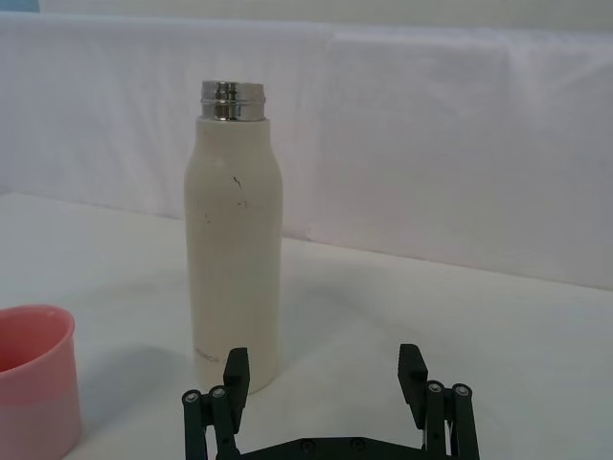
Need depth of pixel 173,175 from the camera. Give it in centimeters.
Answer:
60.3
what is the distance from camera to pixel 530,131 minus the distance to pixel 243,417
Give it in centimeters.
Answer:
17.0
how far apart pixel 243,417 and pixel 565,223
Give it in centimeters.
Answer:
44.5
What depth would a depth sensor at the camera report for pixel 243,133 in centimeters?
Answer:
22.8
